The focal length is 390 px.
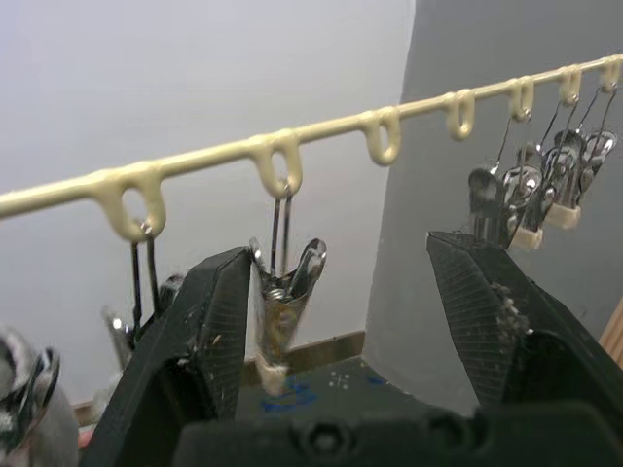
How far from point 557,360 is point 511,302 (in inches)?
0.45

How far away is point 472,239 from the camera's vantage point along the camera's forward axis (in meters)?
0.090

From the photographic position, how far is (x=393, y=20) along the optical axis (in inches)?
31.72

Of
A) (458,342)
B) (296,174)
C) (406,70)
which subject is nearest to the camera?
(458,342)

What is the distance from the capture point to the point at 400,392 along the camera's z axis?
1012mm

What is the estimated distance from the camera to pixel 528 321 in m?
0.064

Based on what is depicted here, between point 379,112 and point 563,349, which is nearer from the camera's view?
point 563,349

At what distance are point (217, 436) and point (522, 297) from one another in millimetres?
56

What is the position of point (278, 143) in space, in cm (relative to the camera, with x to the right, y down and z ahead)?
(-0.9, -2.4, 10.4)

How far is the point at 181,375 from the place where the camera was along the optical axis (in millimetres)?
64

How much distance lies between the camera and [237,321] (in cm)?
8.9

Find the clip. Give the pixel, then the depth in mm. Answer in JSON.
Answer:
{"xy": [283, 316], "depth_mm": 101}

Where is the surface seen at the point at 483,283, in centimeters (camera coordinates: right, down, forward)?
(3.3, 1.0, 7.4)

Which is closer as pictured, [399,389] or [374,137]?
[374,137]

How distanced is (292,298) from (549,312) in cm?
5.7

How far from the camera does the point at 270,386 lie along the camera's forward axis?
0.147 meters

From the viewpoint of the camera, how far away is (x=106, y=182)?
3.82 inches

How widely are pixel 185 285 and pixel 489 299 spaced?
61mm
